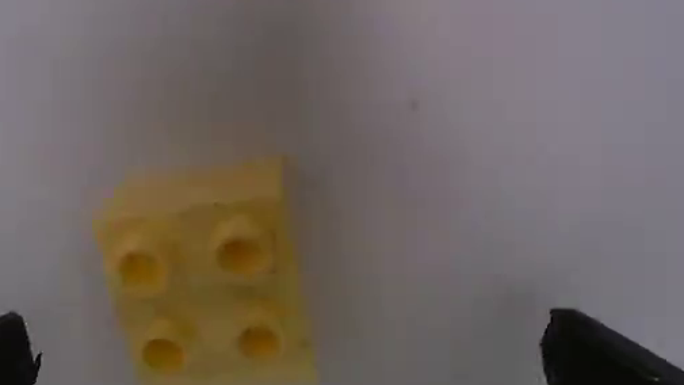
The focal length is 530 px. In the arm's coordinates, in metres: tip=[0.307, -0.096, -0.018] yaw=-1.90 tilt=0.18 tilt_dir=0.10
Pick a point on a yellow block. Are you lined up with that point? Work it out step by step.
Yellow block: at (211, 286)
Spot straight below the gripper: (290, 340)
Error right in the picture ≈ -0.013 m
Error up in the picture ≈ 0.014 m
Picture right, in the arm's axes = (cos(yaw), sin(yaw)) = (cos(-1.90), sin(-1.90)) = (-0.323, -0.946)
Picture up, in the arm's axes = (-sin(yaw), cos(yaw)) = (0.946, -0.323)
Move = error right × picture right + error up × picture up = -0.013 × (-0.323, -0.946) + 0.014 × (0.946, -0.323) = (0.017, 0.008) m
Goal = tip + move = (0.307, -0.096) + (0.017, 0.008) = (0.324, -0.088) m
Distance to move = √(0.017² + 0.008²) = 0.019 m
Lined up (within 0.02 m)? 0.019 < 0.02, so yes
